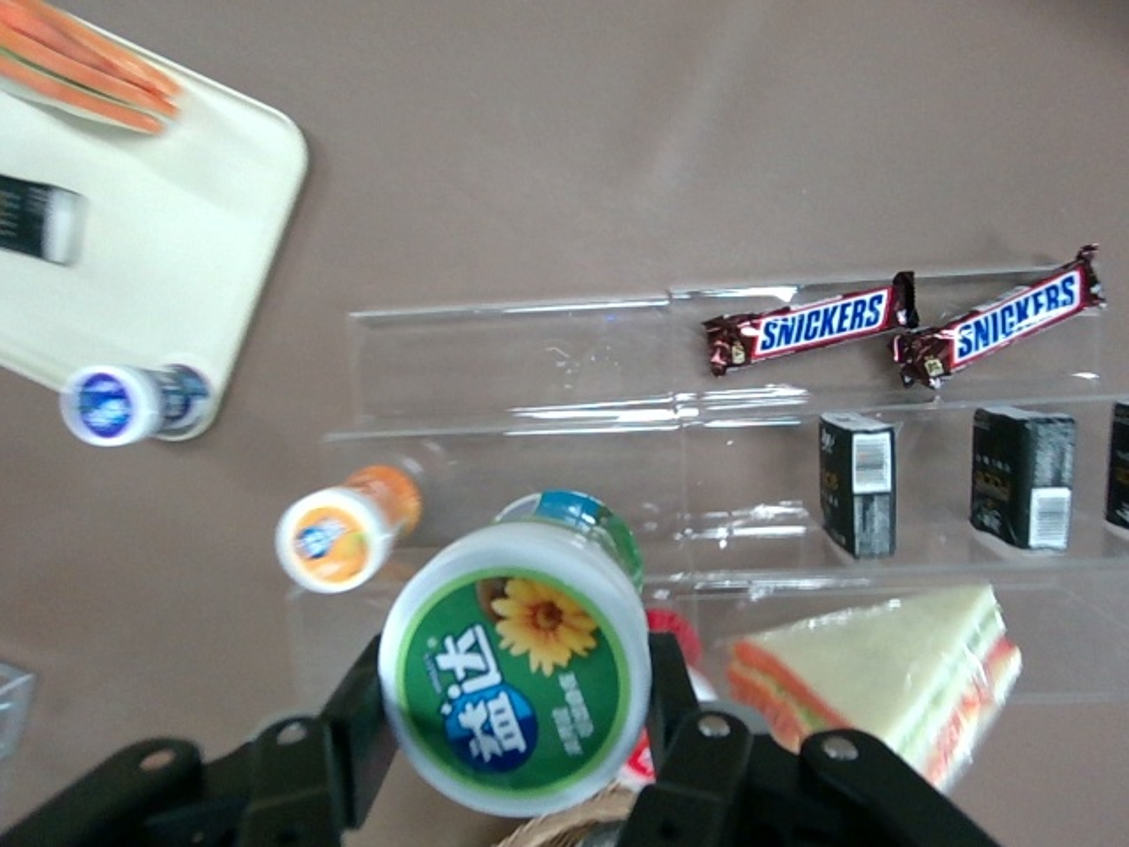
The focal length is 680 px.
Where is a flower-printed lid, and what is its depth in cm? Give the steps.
Pixel: (515, 660)
Edges: (378, 668), (650, 668)
Apparent size = 650 − 378 = 272 px
Physical size ≈ 5.2 cm
Distance = focal length × physical size / apparent size = 680 × 5.2 / 272 = 13.0 cm
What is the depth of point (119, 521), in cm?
55.1
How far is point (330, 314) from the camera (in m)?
0.519
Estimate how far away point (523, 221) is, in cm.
49.9
